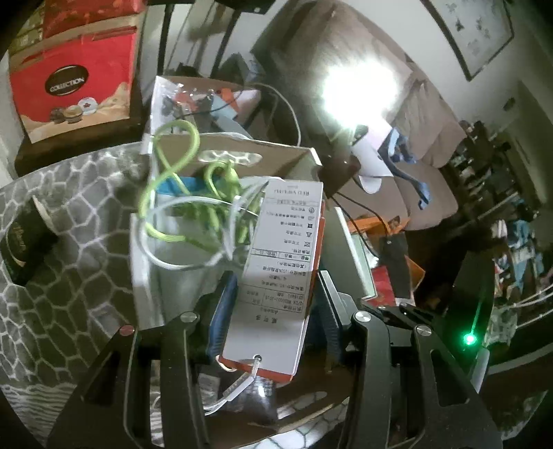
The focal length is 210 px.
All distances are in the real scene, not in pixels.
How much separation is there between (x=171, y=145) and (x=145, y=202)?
0.082m

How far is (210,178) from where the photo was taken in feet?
0.693

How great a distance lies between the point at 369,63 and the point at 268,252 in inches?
35.35

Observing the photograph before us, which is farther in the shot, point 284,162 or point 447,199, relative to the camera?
point 447,199

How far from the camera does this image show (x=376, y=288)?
1.317 feet

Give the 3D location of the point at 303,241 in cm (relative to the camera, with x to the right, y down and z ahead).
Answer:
(1.6, 1.0, 11.8)

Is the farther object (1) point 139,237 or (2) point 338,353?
(1) point 139,237

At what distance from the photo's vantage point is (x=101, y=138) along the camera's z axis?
1.247ft

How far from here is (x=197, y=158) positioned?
0.660 feet

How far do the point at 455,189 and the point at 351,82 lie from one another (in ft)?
6.521

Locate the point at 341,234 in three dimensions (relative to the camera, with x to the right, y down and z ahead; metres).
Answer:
(0.067, 0.012, 0.205)

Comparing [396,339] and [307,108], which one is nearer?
[396,339]

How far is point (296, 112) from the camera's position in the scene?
50.2cm

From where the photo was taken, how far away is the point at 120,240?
16.2 centimetres

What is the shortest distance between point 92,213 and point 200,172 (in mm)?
127

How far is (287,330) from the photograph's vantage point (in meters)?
0.096

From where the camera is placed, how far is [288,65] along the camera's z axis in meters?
0.583

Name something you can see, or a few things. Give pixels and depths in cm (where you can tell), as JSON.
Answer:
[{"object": "open cardboard box", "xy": [276, 155], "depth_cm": 23.4}, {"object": "red carton", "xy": [72, 82]}, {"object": "small black box", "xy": [20, 241]}, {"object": "grey patterned tablecloth", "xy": [69, 294]}]
